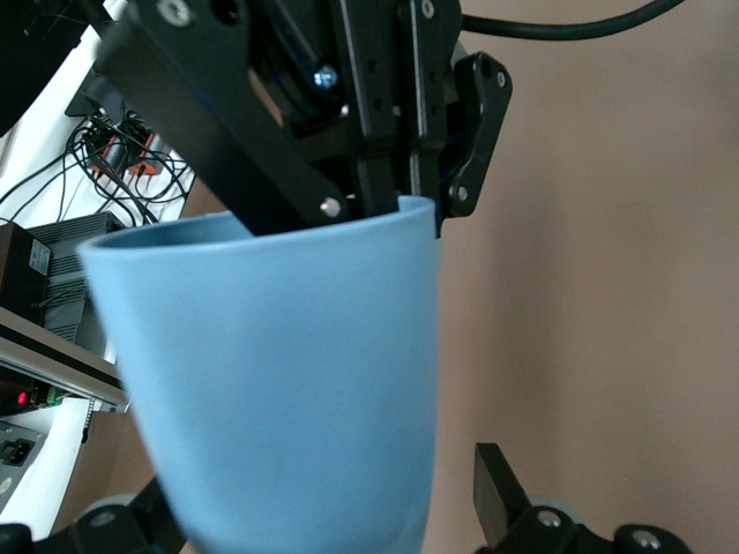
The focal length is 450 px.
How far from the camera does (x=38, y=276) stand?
25.40 inches

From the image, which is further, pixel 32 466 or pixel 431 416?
pixel 32 466

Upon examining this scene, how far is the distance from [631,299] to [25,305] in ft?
2.648

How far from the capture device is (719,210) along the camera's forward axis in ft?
1.973

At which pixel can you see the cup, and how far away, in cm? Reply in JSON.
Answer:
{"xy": [277, 380], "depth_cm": 9.5}

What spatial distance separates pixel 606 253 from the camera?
599mm

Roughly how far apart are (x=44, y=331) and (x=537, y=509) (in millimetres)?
512

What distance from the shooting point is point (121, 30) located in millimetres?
83

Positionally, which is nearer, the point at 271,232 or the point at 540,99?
the point at 271,232

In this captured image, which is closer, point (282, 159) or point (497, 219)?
point (282, 159)

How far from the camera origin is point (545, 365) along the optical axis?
53.7 cm

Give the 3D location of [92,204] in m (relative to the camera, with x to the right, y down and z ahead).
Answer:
(-0.500, -0.138, 0.792)

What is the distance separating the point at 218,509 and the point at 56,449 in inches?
24.30

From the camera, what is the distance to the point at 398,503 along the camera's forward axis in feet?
0.387

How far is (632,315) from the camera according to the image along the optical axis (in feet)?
1.811

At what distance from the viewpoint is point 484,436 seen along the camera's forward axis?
0.507 m

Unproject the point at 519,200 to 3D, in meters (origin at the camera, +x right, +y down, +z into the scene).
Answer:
(0.214, -0.120, 0.657)

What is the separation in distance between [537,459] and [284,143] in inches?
19.30
